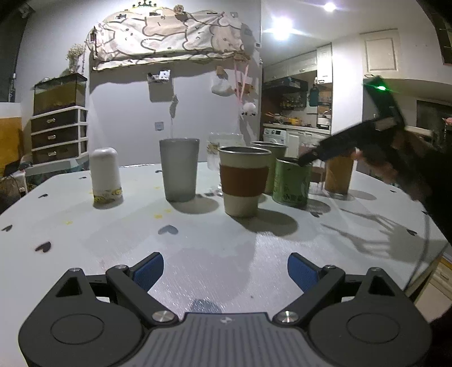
To slide the green cup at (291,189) away from the grey tumbler, which way do I push it, right or left, from the camera's view?
Right
Does nudging the green cup toward the right edge of the picture mean closing in on the grey tumbler sideways?
No
